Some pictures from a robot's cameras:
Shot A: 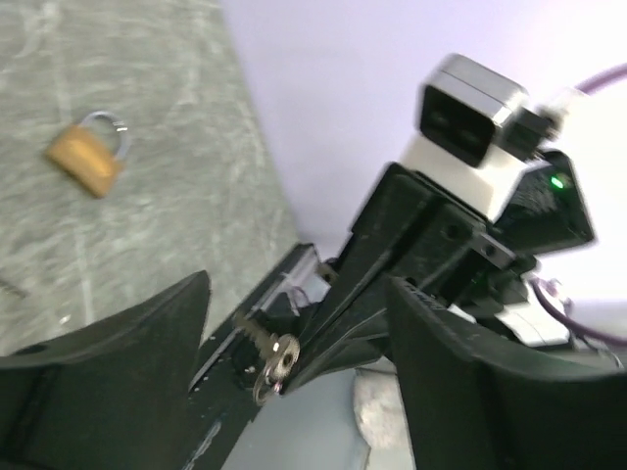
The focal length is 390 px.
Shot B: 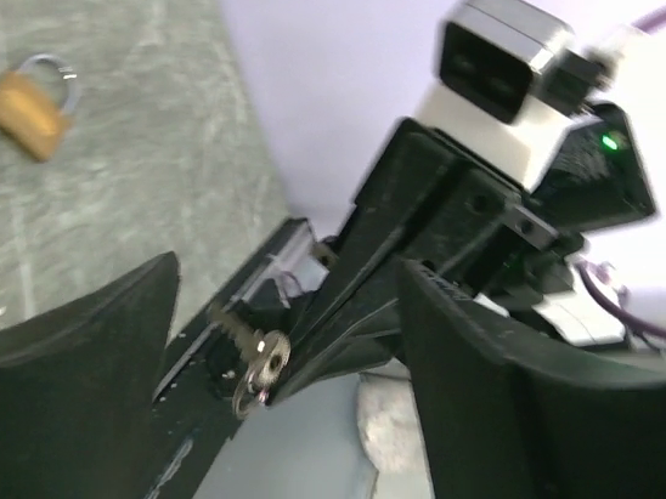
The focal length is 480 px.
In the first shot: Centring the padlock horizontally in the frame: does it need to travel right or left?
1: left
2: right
2
